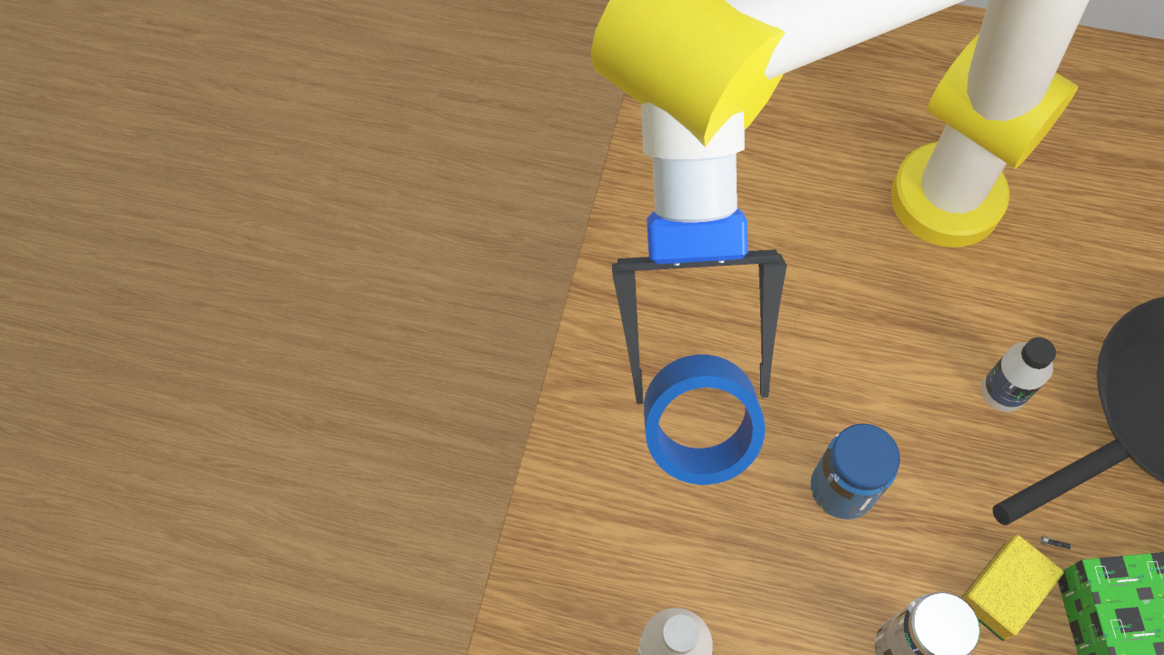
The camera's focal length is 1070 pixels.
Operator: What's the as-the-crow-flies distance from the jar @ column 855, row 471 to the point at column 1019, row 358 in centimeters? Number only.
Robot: 23
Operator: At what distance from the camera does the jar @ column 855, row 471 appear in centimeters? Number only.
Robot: 103
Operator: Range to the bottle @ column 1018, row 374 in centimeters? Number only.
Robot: 110
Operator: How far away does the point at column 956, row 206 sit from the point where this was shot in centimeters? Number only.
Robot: 123
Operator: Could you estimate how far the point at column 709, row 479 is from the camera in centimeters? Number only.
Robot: 87
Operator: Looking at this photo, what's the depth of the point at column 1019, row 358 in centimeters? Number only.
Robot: 110
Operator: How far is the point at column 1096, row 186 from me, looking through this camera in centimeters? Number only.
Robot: 129
